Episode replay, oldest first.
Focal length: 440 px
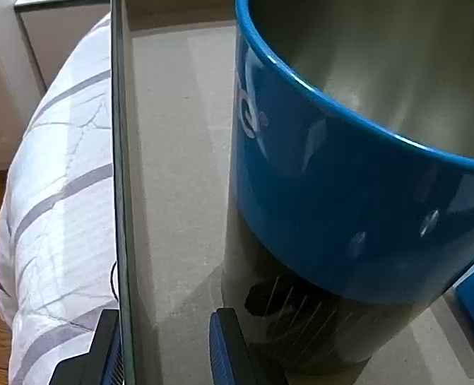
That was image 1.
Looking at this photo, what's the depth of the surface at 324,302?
~8.7 cm
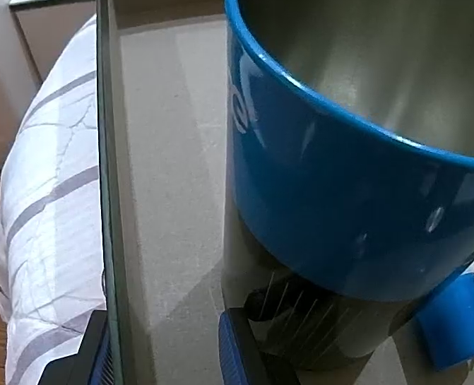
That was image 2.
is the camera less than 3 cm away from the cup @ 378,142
nope
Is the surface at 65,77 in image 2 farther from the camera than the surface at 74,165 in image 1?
yep
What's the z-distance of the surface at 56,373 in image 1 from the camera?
~8.2 cm
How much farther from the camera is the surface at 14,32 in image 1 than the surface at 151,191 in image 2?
65.8 cm
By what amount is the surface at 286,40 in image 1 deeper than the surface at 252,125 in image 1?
~2.1 cm
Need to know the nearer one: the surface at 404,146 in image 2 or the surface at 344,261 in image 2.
the surface at 404,146 in image 2
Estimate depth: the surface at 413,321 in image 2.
~14.7 cm
